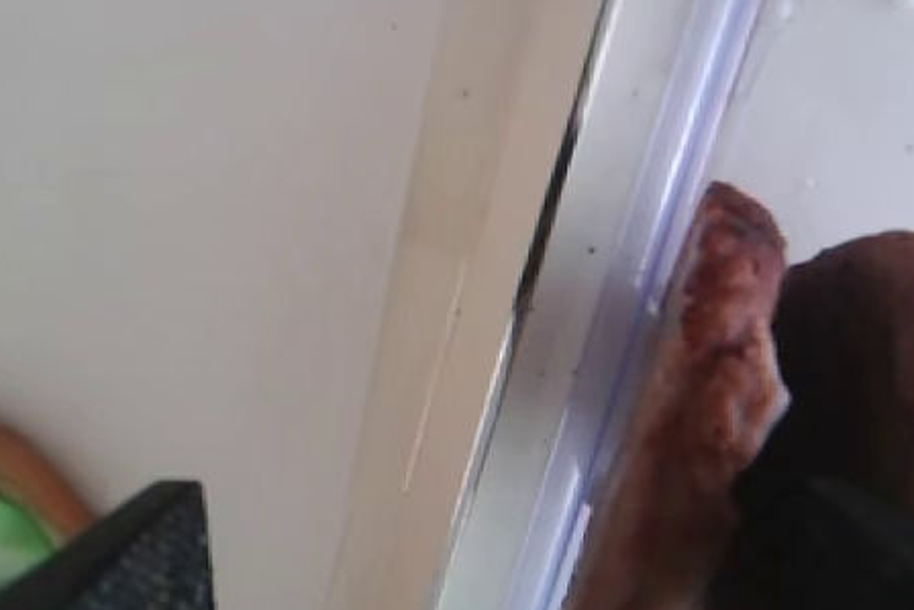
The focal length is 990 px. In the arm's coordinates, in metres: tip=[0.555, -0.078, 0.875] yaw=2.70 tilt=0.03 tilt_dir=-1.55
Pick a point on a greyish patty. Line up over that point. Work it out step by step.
Greyish patty: at (672, 474)
Spot straight below the gripper: (503, 318)
Gap right in the image ≈ 0.021 m
Gap up in the image ≈ 0.010 m (measured parallel to the ground, though from here the point appears below the landing spot)
Image right, in the arm's axes = (cos(yaw), sin(yaw)) = (cos(2.70), sin(2.70)) = (-0.904, 0.427)
Image up, in the arm's axes = (-sin(yaw), cos(yaw)) = (-0.427, -0.904)
Move = gap right * image right + gap up * image up = 0.021 * (-0.904, 0.427) + 0.010 * (-0.427, -0.904) = (-0.023, 0.000) m
New position = tip + move = (0.555, -0.078) + (-0.023, 0.000) = (0.532, -0.078) m
Distance to move = sqrt((-0.023)^2 + 0.000^2) = 0.023 m
Lined up already (within 0.02 m)? 0.023 >= 0.02, so no
